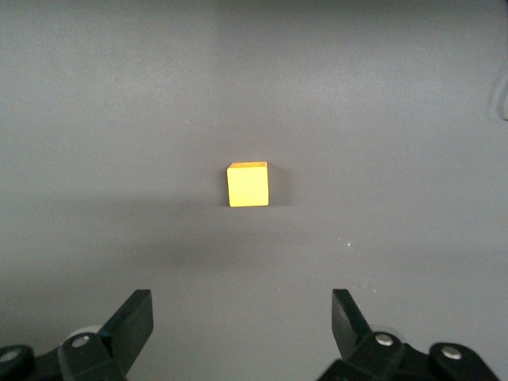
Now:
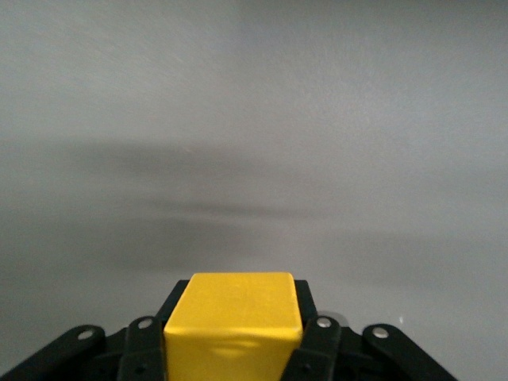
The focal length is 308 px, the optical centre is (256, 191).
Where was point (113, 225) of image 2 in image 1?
[131, 180]
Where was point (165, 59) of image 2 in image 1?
[165, 63]
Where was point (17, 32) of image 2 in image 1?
[71, 51]
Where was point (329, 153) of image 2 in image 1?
[278, 120]
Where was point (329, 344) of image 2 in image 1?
on the gripper
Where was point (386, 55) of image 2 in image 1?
[311, 51]
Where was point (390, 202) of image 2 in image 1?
[326, 153]
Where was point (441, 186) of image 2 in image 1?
[361, 139]
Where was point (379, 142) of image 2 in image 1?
[312, 110]
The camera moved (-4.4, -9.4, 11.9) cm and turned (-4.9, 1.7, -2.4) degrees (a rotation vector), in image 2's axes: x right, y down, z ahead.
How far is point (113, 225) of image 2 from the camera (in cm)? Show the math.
Same point in image 1: (131, 180)
Lens distortion: small
Without the rotation = (131, 180) rotated by (4.9, -1.7, 2.4) degrees = (120, 148)
Disparity in y = 148 - 225 = -77 px
Pixels from centre = 148 - 191 = -43 px
Depth = (focal length · move down - pixels from centre · move ahead) / disparity = (308 · (-9.4) - (-43) · 11.9) / (-77) = (-2895.2 - (-511.7)) / (-77) = -2383.5 / (-77) = 31.0 cm
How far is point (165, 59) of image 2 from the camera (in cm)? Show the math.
Same point in image 1: (165, 63)
Lens distortion: small
Without the rotation = (165, 63) rotated by (4.9, -1.7, 2.4) degrees = (157, 25)
Disparity in y = 25 - 59 = -34 px
Pixels from centre = 25 - 191 = -166 px
Depth = (focal length · move down - pixels from centre · move ahead) / disparity = (308 · (-9.4) - (-166) · 11.9) / (-34) = (-2895.2 - (-1975.4)) / (-34) = -919.8 / (-34) = 27.1 cm
